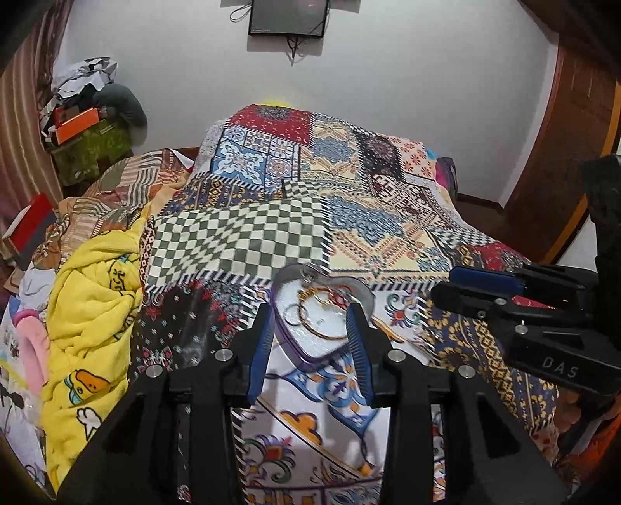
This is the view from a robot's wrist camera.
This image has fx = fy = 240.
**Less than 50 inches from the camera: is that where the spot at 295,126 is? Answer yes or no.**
yes

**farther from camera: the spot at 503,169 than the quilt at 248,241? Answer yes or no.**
yes

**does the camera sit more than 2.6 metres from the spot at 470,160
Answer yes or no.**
no

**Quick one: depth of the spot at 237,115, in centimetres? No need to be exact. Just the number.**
58

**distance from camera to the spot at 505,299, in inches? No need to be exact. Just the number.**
4

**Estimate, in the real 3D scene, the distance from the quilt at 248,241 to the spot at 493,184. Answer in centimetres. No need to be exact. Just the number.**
226

